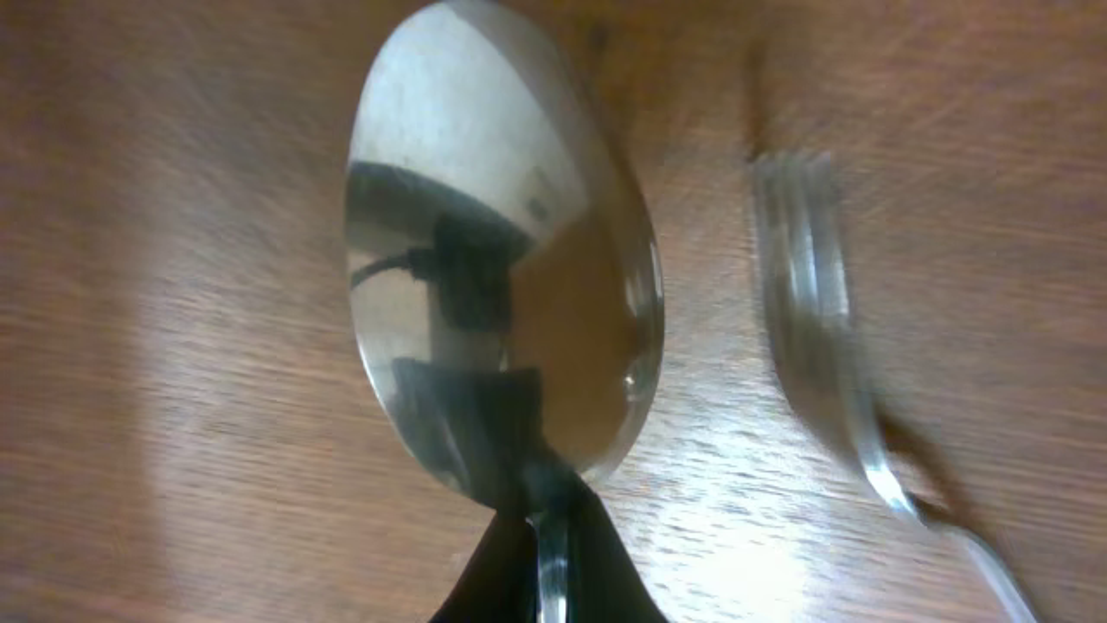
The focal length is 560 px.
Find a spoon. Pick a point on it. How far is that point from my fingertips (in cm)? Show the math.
Where the fingertips would meet: pixel (547, 515), depth ~ 9.5 cm
Spoon: pixel (505, 274), depth ~ 9.5 cm
Ahead = object depth - fingertip depth = 9.5 - 9.5 = 0.0 cm
Right of the fingertips ~ -0.7 cm
Down from the fingertips ~ -4.1 cm
Distance = sqrt(ahead**2 + right**2 + down**2) = sqrt(0.0**2 + (-0.7)**2 + (-4.1)**2) = 4.2 cm
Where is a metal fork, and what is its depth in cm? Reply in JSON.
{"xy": [805, 295], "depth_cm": 9.7}
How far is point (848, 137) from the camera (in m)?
0.087
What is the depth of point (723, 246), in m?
0.095
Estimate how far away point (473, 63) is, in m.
0.084
